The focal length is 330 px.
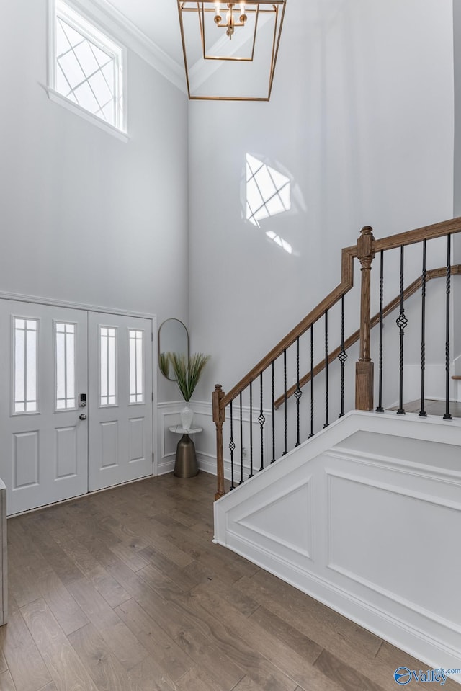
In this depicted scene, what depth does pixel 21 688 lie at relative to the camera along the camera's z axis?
1444 millimetres

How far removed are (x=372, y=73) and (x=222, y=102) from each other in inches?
79.4

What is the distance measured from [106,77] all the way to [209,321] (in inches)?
125

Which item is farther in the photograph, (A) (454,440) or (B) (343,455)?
(B) (343,455)

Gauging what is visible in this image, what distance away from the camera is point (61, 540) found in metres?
2.66

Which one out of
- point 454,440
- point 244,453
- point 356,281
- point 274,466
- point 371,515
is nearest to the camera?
point 454,440

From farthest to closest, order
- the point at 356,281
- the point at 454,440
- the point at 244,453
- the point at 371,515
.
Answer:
the point at 244,453 → the point at 356,281 → the point at 371,515 → the point at 454,440

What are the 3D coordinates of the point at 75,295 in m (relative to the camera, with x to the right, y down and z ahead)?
(-1.64, -0.53, 3.51)

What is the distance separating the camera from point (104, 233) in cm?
377

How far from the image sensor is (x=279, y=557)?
219cm

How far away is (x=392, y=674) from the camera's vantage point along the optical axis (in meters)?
1.49

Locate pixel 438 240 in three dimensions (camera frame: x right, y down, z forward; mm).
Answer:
(1554, -786, 2473)

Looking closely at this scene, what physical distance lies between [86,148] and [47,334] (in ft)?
6.90

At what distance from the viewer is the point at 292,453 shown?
2098 millimetres

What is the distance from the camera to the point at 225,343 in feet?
13.5

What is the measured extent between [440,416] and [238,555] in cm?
174

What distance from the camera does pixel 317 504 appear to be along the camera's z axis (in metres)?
1.98

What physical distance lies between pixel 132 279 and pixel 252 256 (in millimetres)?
1478

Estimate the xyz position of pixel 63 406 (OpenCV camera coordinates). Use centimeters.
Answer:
(-171, 63, 340)

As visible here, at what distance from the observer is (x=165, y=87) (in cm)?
446

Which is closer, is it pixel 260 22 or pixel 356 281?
pixel 356 281

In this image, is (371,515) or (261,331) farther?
(261,331)

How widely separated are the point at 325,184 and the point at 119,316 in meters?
2.62
